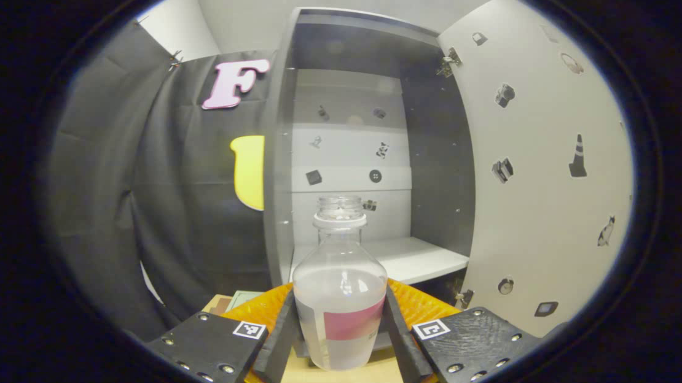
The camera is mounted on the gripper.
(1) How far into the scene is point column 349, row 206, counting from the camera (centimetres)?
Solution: 11.4 cm
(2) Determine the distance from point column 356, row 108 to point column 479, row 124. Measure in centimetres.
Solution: 39.5 cm
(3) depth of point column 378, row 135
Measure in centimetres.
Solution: 58.5 cm
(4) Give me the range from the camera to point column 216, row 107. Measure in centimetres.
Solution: 66.5 cm
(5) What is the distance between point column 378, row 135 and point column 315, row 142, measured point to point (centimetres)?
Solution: 20.1 cm
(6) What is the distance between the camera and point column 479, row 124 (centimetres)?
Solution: 29.0 cm
